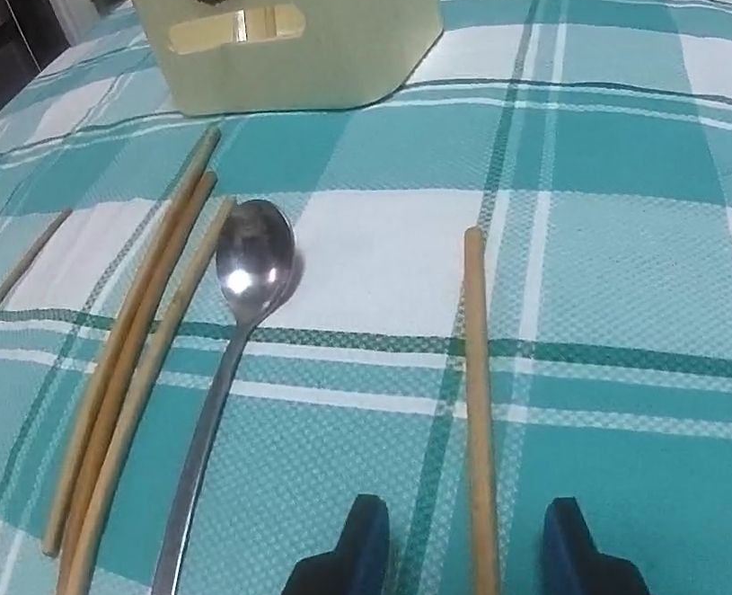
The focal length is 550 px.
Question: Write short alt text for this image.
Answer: A gripper's dark fingertips above a green and white checked tablecloth with thin wooden sticks and a spoon.

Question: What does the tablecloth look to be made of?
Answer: It looks like woven fabric.

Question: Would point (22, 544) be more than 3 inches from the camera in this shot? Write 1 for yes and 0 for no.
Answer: 1

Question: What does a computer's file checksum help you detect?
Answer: It helps you detect whether a file has been changed or corrupted.

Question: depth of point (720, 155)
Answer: 8.1 inches.

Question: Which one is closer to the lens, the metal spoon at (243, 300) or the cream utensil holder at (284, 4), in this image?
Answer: The metal spoon.

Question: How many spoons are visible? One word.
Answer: One

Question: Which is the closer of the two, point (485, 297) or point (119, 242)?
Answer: Point (485, 297).

